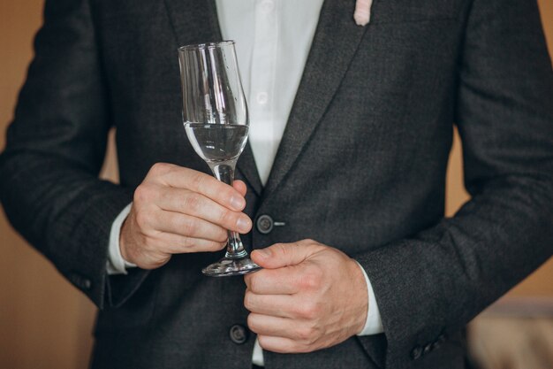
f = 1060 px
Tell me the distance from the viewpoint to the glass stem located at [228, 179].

98.3 centimetres

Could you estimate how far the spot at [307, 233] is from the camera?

112.4 centimetres

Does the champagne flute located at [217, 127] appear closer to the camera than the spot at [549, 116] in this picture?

yes

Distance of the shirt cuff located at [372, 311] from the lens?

104.6 centimetres

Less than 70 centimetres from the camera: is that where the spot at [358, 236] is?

no

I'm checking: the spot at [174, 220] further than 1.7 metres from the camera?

no

